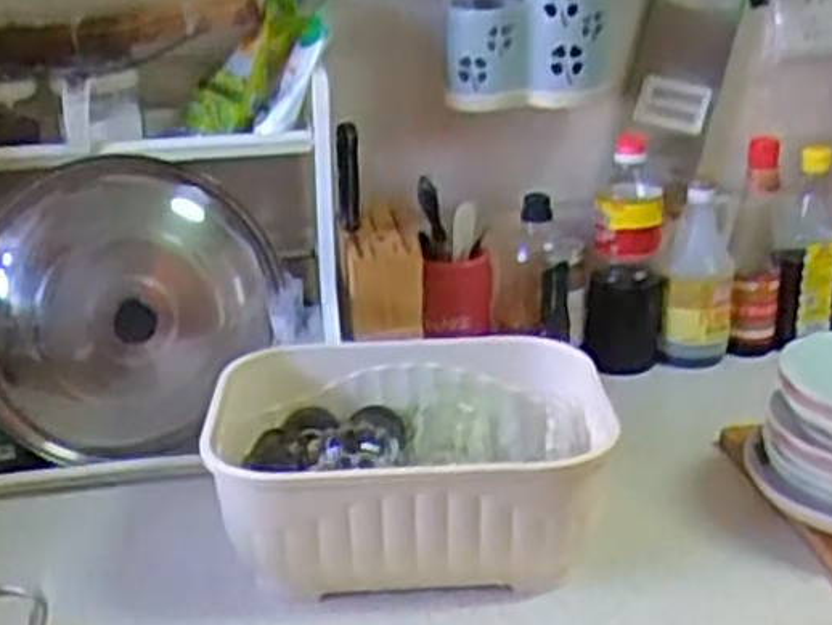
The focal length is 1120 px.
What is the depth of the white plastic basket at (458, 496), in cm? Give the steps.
Edge pixels: (200, 455), (619, 441)
Actual span ≈ 36.8 cm
Apparent span = √((619 - 200)² + (455 - 441)²) = 419 px
Distance = focal length · actual span / apparent span = 1120 · 36.8 / 419 = 98.4 cm
